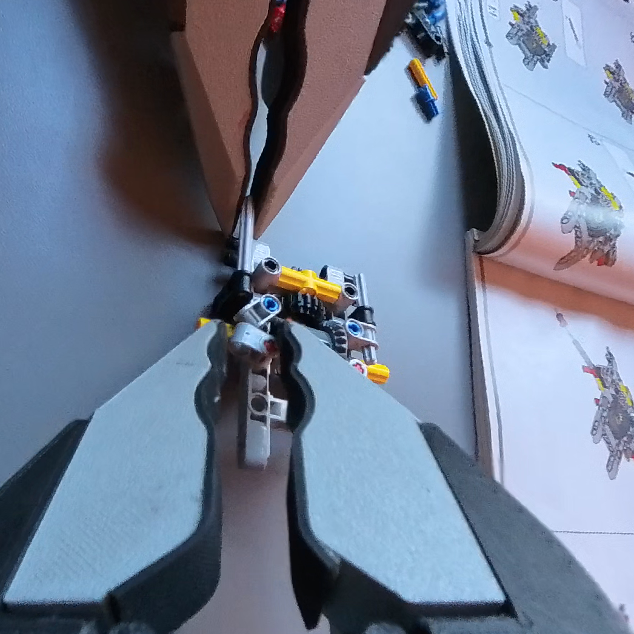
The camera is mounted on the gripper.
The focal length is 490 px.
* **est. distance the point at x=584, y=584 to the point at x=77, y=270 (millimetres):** 153
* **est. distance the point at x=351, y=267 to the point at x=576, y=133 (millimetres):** 162
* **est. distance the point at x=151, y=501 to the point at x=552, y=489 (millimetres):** 208
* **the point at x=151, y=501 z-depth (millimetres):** 72
